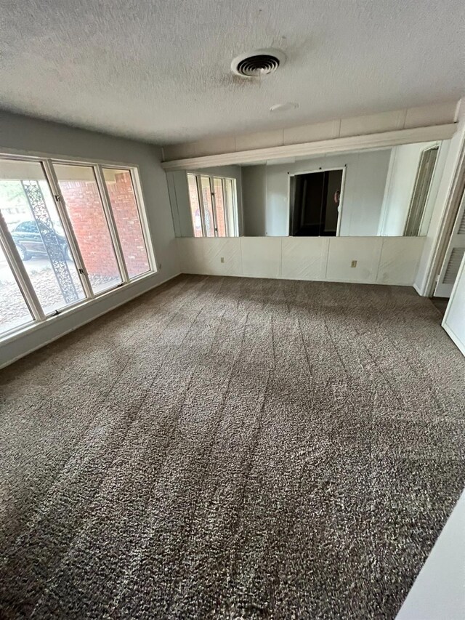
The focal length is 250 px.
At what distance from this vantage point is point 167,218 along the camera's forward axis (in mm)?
4641

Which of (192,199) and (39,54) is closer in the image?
(39,54)

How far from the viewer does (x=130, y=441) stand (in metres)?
1.62

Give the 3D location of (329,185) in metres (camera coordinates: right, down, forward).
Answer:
(1.87, -2.40, 4.79)

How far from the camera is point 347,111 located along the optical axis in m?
2.92

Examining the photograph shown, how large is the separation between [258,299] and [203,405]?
211cm

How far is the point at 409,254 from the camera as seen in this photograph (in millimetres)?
3648

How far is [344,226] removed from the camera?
4.28 m

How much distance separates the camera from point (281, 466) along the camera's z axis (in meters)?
1.42

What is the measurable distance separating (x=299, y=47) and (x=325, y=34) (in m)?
0.17

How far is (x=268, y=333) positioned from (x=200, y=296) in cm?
156

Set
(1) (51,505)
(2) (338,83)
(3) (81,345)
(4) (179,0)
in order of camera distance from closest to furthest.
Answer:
(4) (179,0) → (1) (51,505) → (2) (338,83) → (3) (81,345)

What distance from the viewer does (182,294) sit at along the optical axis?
408 cm

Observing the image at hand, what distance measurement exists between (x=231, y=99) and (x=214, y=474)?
3029mm

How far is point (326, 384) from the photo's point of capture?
199 centimetres

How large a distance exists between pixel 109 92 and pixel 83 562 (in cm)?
301

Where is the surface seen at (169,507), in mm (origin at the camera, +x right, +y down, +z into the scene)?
(-319, 1005, 1263)

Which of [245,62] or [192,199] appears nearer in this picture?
[245,62]

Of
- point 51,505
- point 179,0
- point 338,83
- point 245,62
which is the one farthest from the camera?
point 338,83

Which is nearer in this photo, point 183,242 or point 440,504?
point 440,504

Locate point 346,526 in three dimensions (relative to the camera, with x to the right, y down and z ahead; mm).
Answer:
(525, 1000, 1147)

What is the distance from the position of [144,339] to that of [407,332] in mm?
2821

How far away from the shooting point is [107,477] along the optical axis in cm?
142
